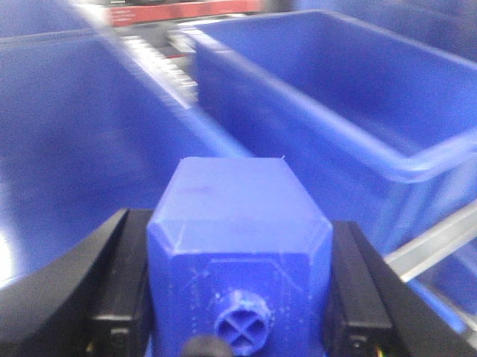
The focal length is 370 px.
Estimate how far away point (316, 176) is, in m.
0.452
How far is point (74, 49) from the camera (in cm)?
54.4
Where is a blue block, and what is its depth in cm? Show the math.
Position in the image: (239, 241)
Edges: (149, 257), (330, 257)
Apparent size = 330 - 149 = 181 px
Real size ≈ 4.2 cm
Distance from the camera = focal length * real size / apparent size = 370 * 4.2 / 181 = 8.6 cm
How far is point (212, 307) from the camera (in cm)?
8.1
